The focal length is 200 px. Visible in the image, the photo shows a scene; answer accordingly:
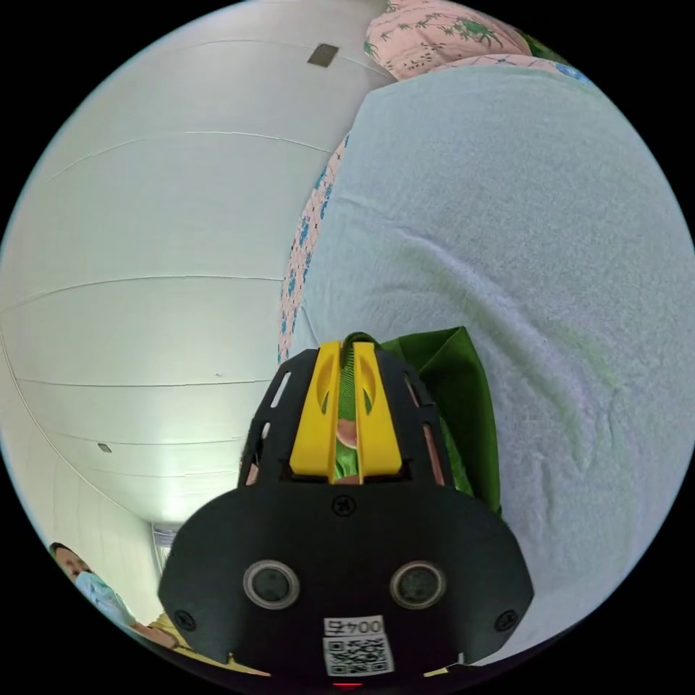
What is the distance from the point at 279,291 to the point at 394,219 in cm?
78.9

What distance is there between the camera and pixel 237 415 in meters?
1.24

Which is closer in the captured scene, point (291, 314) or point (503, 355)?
point (503, 355)

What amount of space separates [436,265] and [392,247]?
3.25 inches

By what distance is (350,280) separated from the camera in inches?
14.00

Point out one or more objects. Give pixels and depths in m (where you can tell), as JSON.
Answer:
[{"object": "green long sleeve", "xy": [463, 405], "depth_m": 0.163}, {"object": "towel", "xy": [521, 239]}]

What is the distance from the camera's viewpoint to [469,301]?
0.541 ft

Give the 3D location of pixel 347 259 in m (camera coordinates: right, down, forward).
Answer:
(0.000, -0.174, 0.360)

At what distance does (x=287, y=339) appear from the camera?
2.685 feet

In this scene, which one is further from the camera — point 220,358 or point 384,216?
point 220,358

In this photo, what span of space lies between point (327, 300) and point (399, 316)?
0.23 metres

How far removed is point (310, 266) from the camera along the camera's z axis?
0.55m

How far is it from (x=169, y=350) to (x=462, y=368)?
1187 millimetres

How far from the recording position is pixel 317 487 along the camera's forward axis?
0.05 m

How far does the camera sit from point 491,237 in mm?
134

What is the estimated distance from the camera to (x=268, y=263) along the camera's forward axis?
810 millimetres

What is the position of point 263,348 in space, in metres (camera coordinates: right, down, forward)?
(-0.457, -0.015, 1.054)
